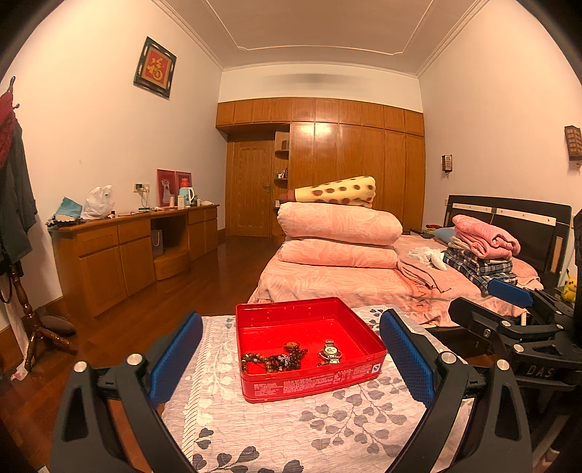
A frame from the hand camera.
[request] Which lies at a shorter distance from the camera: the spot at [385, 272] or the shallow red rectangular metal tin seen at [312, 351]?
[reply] the shallow red rectangular metal tin seen at [312, 351]
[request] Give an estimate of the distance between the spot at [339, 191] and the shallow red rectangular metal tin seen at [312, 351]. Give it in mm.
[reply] 880 millimetres
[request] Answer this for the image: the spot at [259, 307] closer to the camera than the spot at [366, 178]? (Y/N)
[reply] Y
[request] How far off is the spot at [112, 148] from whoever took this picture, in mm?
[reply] 1394 millimetres
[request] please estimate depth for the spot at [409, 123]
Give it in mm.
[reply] 2948 millimetres
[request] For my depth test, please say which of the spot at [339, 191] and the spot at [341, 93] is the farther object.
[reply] the spot at [341, 93]
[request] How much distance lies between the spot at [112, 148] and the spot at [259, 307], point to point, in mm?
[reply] 2069 millimetres
